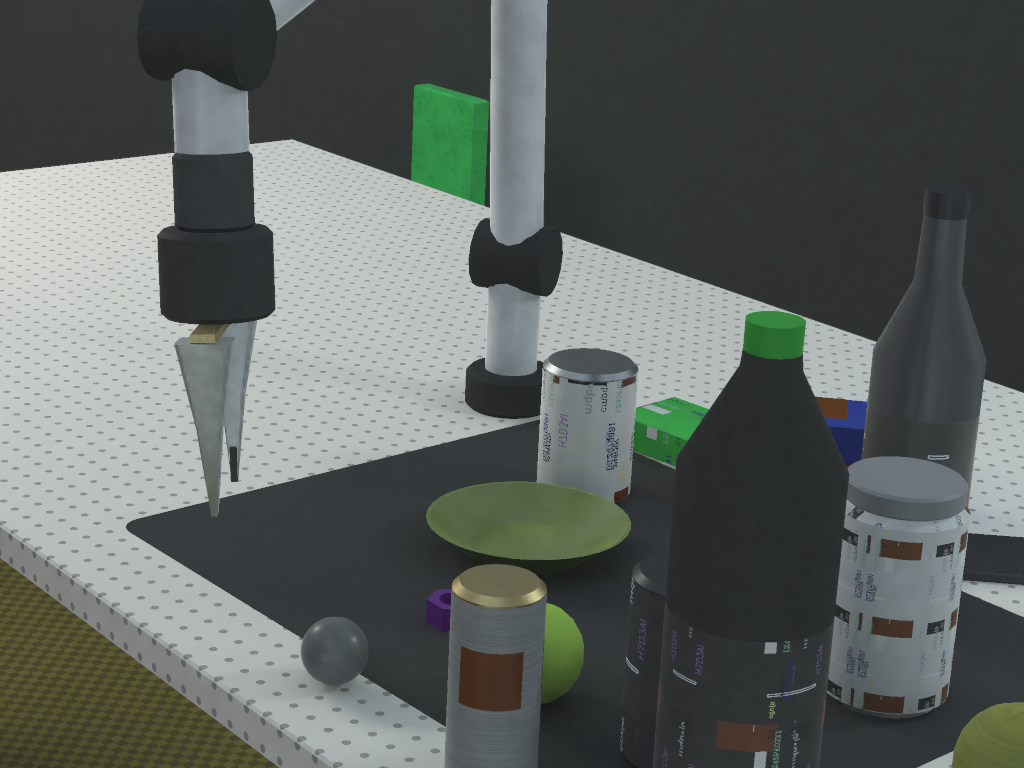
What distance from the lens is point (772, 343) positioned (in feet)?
3.378

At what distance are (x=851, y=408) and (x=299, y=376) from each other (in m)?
0.526

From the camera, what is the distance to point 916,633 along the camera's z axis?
1289mm

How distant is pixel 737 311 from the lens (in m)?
2.161

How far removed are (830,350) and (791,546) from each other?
1.034m

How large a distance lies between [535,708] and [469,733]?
0.040m

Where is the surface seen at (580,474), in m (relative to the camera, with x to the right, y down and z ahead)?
(0.053, 0.070, 1.610)

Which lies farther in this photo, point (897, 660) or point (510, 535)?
point (510, 535)

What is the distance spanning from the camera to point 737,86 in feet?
13.870

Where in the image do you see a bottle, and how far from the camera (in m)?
[753, 568], 1.037 m

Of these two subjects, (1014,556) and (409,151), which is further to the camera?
(409,151)

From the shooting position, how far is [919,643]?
4.238 feet

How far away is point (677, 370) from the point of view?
1965mm

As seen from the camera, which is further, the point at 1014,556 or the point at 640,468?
the point at 640,468

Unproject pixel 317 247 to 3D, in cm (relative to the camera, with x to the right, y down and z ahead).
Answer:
(-21.6, -15.2, 232.4)

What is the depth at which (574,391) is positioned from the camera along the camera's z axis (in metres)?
1.590

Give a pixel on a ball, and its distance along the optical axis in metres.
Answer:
(334, 650), 1.298 metres

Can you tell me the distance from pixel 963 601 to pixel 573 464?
31.3 centimetres

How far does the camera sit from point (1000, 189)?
4229mm
